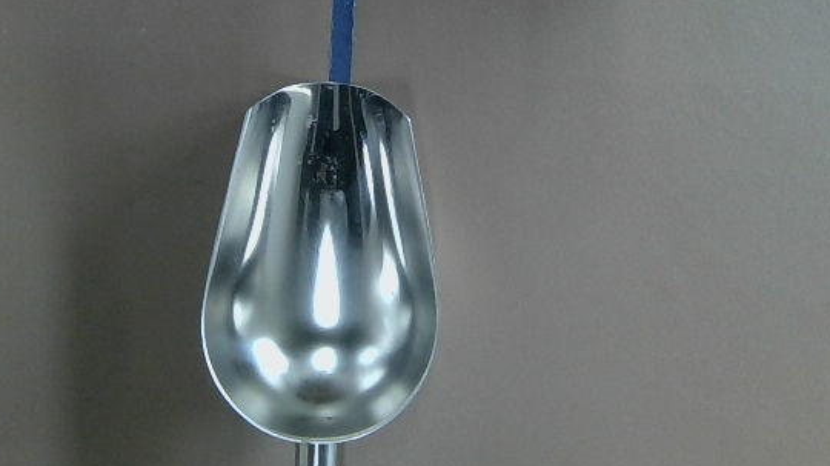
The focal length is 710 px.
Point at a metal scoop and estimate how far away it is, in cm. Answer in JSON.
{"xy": [318, 314], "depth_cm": 30.2}
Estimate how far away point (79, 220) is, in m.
0.33
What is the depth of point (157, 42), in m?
0.32
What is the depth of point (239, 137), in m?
0.32
